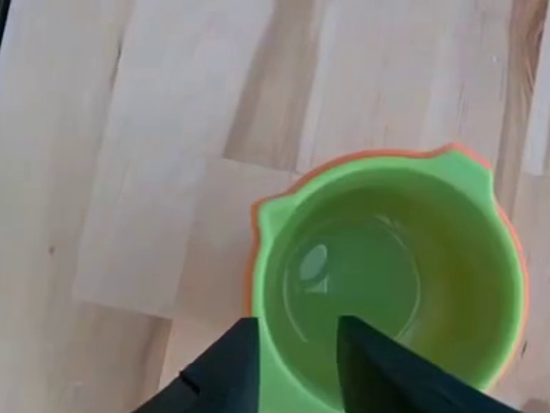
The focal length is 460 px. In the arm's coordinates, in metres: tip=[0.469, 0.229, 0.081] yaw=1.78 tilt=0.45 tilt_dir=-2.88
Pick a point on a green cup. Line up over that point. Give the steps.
Green cup: pixel (386, 284)
Spot straight below the gripper: (292, 320)
Offset right in the picture: about 0.036 m
Offset up in the picture: about 0.014 m
Picture right, in the arm's axes = (cos(yaw), sin(yaw)) = (cos(1.78), sin(1.78)) = (-0.208, 0.978)
Picture up, in the arm's axes = (-sin(yaw), cos(yaw)) = (-0.978, -0.208)
Move = offset right * picture right + offset up * picture up = 0.036 * (-0.208, 0.978) + 0.014 * (-0.978, -0.208) = (-0.021, 0.032) m
Goal = tip + move = (0.469, 0.229) + (-0.021, 0.032) = (0.448, 0.261) m
Distance to move = sqrt((-0.021)^2 + 0.032^2) = 0.038 m
Lined up to begin with (within 0.02 m)? 0.038 >= 0.02, so no
